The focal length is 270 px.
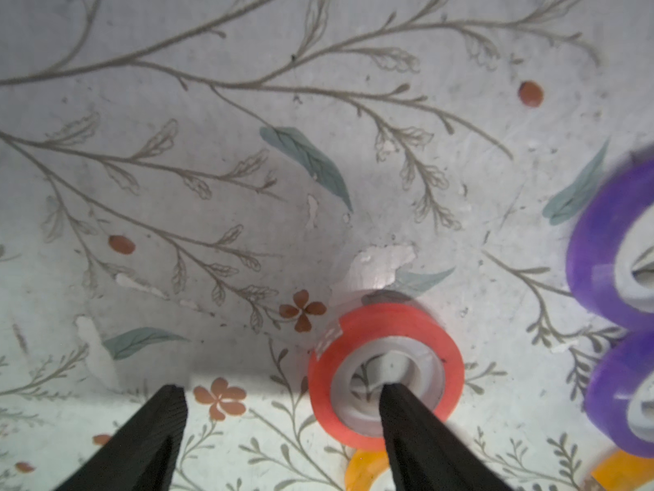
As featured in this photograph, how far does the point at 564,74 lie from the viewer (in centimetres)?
8.5

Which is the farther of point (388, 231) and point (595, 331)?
point (595, 331)

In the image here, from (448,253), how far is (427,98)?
0.147ft

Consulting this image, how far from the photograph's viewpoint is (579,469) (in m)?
0.131

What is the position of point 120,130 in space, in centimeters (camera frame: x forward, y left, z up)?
(7.1, 5.9, 3.1)

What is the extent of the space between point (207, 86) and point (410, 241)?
0.244ft

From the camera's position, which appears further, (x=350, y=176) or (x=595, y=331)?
(x=595, y=331)

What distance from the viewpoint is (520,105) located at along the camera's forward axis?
0.086m

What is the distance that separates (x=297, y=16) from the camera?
0.233 feet

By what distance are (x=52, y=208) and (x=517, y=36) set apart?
0.461 feet

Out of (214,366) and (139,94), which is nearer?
(139,94)

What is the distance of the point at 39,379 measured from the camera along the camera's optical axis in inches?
3.45

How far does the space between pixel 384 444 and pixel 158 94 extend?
136 mm

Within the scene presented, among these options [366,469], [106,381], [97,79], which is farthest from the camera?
[366,469]

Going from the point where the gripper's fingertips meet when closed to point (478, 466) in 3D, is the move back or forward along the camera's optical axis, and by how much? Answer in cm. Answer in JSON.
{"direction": "back", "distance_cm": 2.4}

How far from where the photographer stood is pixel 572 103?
87 millimetres

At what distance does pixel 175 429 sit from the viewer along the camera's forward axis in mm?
78

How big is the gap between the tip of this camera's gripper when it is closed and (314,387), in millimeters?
9

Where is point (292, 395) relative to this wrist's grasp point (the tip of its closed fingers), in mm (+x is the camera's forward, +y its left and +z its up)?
(8, 0, -3)

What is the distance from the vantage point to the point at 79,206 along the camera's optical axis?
7.5 cm

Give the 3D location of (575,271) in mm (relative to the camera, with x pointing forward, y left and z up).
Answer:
(102, -80, -8)

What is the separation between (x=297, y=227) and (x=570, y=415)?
0.128m

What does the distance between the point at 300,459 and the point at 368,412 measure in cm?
3.5

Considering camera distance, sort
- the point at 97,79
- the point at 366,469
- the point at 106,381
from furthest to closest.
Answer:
the point at 366,469 → the point at 106,381 → the point at 97,79

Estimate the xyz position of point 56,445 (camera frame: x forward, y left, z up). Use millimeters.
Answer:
(96, 108, -75)

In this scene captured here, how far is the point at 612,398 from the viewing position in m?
0.117

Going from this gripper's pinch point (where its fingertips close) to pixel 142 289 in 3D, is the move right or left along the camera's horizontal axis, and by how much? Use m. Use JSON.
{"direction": "left", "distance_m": 0.048}
